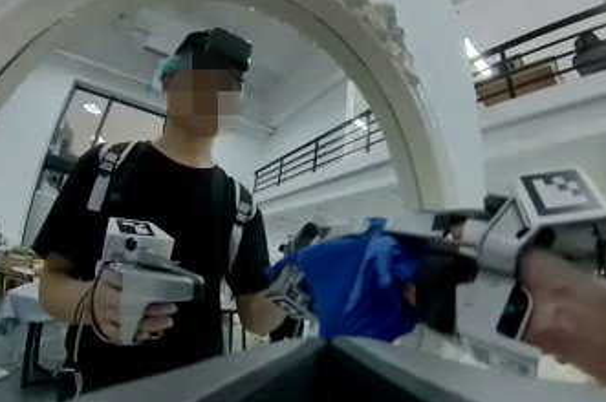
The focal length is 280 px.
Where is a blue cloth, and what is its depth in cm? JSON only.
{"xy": [356, 276], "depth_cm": 23.8}
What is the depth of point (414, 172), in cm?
34.2
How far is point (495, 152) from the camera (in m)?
2.26
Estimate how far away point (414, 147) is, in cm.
33.5
